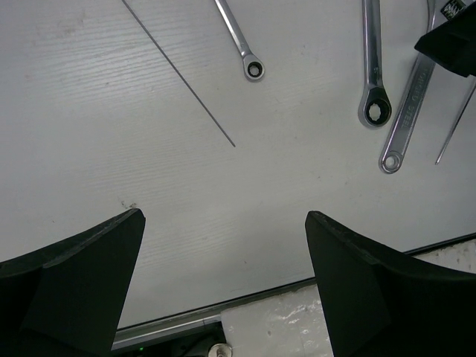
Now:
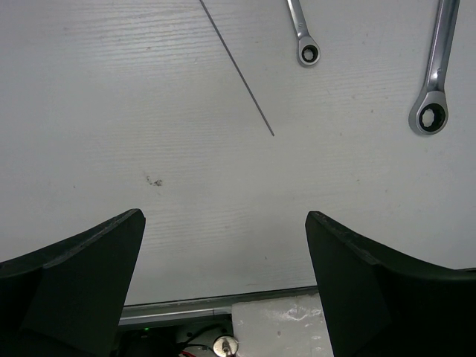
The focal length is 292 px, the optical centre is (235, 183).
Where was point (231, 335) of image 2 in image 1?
[224, 341]
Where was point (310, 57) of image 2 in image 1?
[256, 72]
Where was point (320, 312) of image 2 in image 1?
[305, 307]
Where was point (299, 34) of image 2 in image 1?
[242, 53]
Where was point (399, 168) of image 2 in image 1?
[355, 161]
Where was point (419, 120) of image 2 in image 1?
[367, 115]
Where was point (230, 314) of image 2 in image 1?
[220, 322]
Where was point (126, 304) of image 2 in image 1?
[118, 327]
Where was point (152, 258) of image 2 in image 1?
[137, 278]
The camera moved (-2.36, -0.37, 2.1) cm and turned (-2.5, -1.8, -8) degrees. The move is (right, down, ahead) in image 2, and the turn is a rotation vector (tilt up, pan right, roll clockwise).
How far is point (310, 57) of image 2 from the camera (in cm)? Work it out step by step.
Match in image 1: (256, 72)
Lens distortion: small
Without the rotation = (256, 72) rotated by (2.5, 1.8, 8) degrees = (282, 62)
Disparity in x = 282 - 310 = -28 px
Pixels from centre = 282 - 235 = 47 px
Depth = (focal length * move right - pixels from centre * move ahead) / disparity = (292 * (-2.36) - 47 * 2.1) / (-28) = (-689.12 - 98.7) / (-28) = -787.82 / (-28) = 28.1 cm
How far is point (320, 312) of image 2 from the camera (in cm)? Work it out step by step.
Match in image 1: (305, 307)
Lens distortion: small
Without the rotation = (305, 307) rotated by (2.5, 1.8, 8) degrees = (296, 302)
Disparity in x = 296 - 320 = -24 px
Pixels from centre = 296 - 235 = 61 px
Depth = (focal length * move right - pixels from centre * move ahead) / disparity = (292 * (-2.36) - 61 * 2.1) / (-24) = (-689.12 - 128.1) / (-24) = -817.22 / (-24) = 34.1 cm
